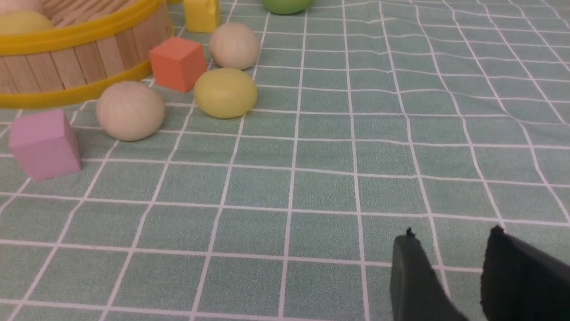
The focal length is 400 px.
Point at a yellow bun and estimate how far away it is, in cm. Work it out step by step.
Position in the image: (225, 92)
Endpoints: (193, 93), (257, 93)
Size in the image = 257 - 193 = 64 px
True size ~ 5.5 cm
Depth = focal length * true size / size in the image = 400 * 5.5 / 64 = 34.4 cm
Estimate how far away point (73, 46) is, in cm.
34.6
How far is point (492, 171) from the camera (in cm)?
28.6
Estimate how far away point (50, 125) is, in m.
0.294
